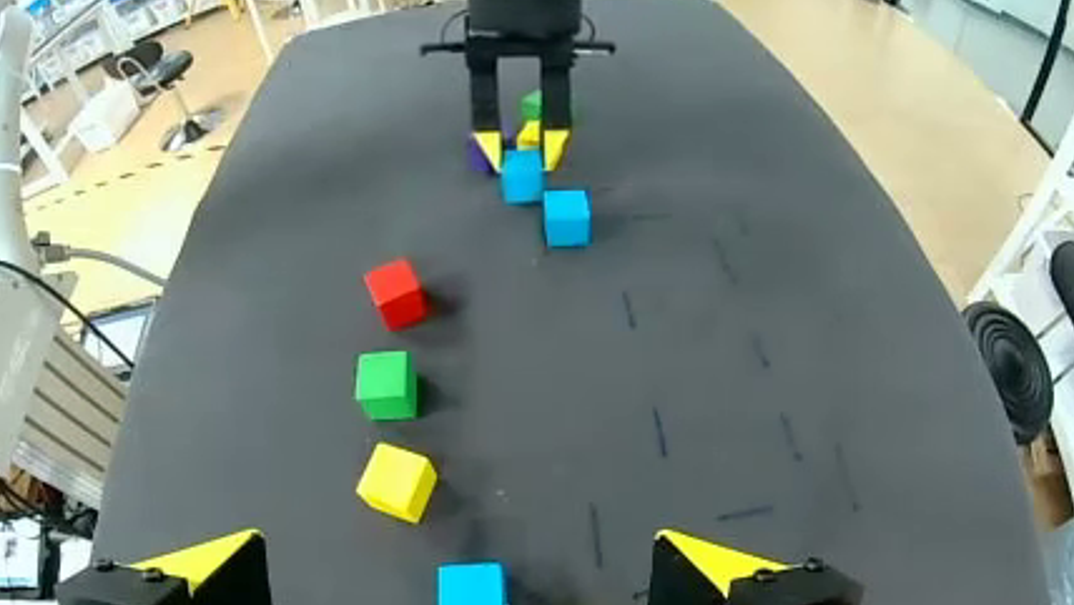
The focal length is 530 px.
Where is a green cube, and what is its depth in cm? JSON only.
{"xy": [387, 377], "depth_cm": 30.2}
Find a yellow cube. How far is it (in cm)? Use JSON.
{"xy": [397, 483], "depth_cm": 26.5}
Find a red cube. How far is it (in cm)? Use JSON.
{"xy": [392, 284], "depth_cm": 34.0}
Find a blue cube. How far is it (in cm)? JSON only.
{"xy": [470, 586], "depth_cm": 23.2}
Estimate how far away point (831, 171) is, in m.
0.402
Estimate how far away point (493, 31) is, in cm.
27.8
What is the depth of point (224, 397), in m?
0.343
